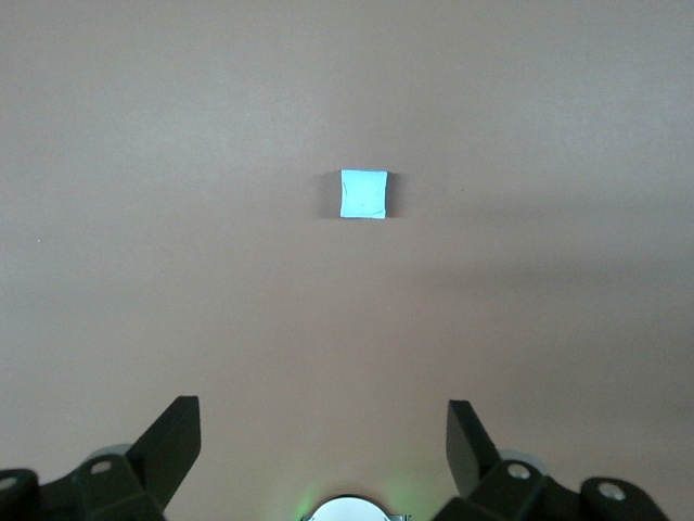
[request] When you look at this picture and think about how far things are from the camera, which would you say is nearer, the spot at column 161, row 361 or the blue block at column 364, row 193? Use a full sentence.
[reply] In this photo, of the spot at column 161, row 361 and the blue block at column 364, row 193, the one closer to the camera is the blue block at column 364, row 193.
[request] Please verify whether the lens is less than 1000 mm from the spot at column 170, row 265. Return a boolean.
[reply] True
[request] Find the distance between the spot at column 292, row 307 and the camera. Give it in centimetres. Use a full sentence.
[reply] The distance from the camera to the spot at column 292, row 307 is 65.0 cm.
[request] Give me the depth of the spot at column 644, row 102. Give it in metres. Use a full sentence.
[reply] The spot at column 644, row 102 has a depth from the camera of 0.559 m.
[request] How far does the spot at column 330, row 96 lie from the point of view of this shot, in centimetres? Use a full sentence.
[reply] Relative to the camera, the spot at column 330, row 96 sits at a depth of 57.9 cm.
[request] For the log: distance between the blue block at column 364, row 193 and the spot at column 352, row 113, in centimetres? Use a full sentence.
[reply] The blue block at column 364, row 193 and the spot at column 352, row 113 are 11.2 cm apart.
